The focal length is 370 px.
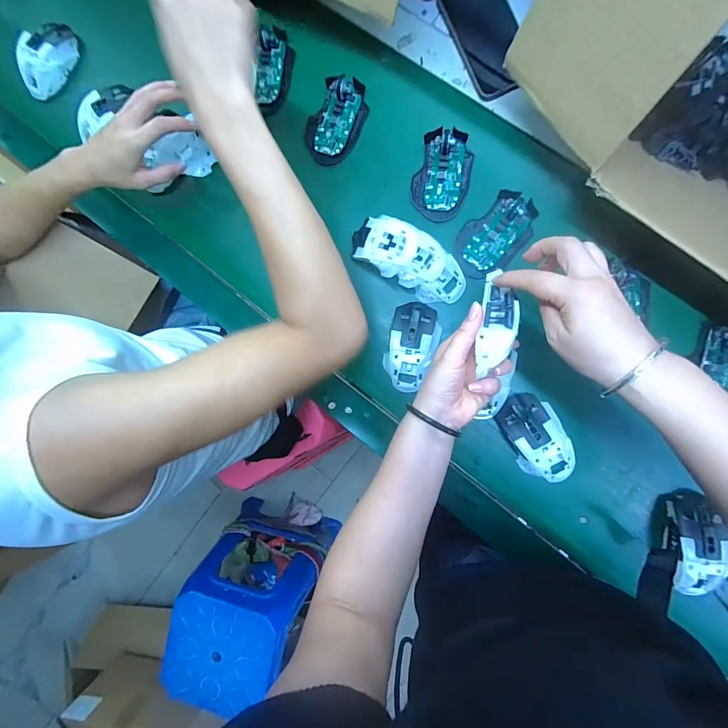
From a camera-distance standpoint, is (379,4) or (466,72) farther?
(466,72)

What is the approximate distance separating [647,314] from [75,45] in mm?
920

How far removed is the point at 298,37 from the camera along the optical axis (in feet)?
1.722

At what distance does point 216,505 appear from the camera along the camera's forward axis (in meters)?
1.400

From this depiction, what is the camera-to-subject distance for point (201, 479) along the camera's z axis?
53.27 inches

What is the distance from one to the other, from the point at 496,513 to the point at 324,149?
1.782 ft

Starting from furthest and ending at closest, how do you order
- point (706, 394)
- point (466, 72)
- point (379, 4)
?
point (466, 72), point (379, 4), point (706, 394)

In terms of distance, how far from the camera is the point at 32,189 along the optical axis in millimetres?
437

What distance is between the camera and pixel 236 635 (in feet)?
2.931

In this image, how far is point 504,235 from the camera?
476 millimetres

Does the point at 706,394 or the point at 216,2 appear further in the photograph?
the point at 216,2

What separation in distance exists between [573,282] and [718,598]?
0.462 metres

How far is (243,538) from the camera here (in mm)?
1132

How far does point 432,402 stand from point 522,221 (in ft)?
0.933

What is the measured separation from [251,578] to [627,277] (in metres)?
1.329

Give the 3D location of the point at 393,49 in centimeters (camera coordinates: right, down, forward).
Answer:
(4.1, -43.5, 50.8)

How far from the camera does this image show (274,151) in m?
0.328

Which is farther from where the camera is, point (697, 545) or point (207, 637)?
point (207, 637)

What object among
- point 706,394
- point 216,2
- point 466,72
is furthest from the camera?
point 466,72

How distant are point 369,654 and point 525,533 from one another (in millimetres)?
272

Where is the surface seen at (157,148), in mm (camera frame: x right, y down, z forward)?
(-292, -306, 521)

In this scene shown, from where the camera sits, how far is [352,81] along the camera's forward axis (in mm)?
501

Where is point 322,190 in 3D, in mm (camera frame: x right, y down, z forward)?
(-60, -253, 535)
